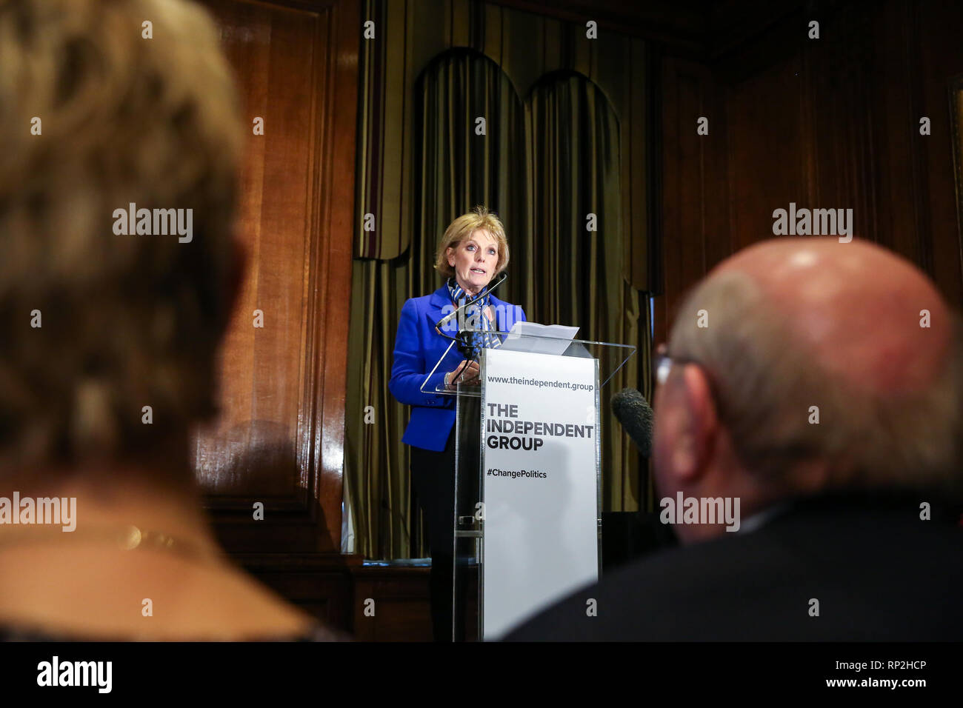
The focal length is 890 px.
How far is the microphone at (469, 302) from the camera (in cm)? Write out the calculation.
Edges: (437, 332), (506, 274)
Real span across the view ≈ 32.2 cm
Span in the image = √((506 - 437)² + (332 - 274)²) = 90 px
Distance from the camera = focal length · real span / span in the image = 890 · 32.2 / 90 = 318.4 cm
